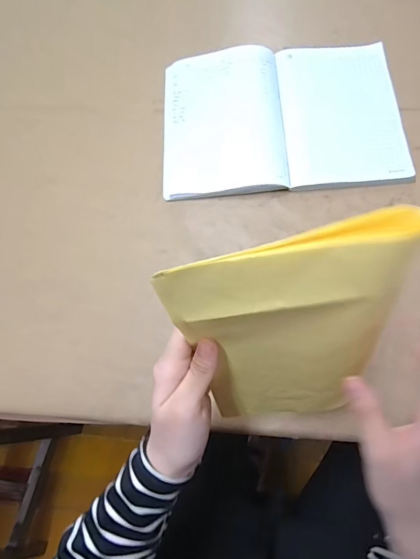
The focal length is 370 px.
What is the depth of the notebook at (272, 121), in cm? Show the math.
Endpoints: (163, 127), (399, 108)
Actual size ≈ 34.3 cm
Size in pixels = √((399 − 163)² + (127 − 108)²) = 237 px
Distance from the camera = focal length × actual size / size in pixels = 370 × 34.3 / 237 = 53.5 cm
